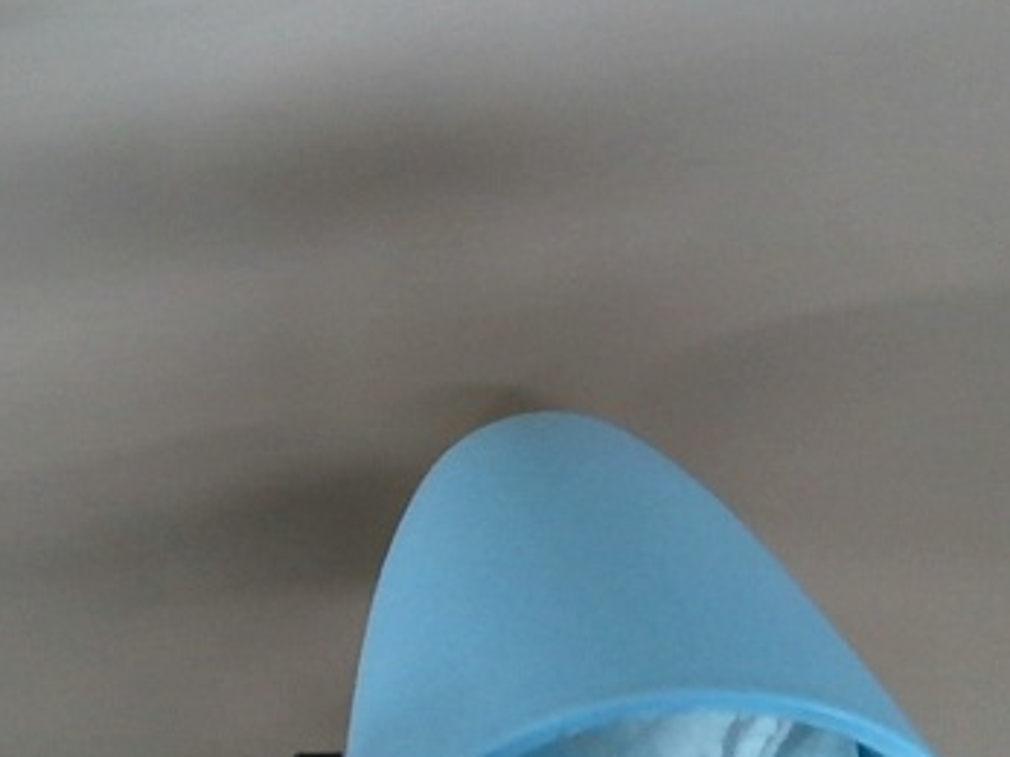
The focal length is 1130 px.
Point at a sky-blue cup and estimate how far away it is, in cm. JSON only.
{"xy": [569, 586], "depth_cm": 14.7}
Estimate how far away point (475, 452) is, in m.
0.219
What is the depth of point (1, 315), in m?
0.252
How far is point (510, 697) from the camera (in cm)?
12.3
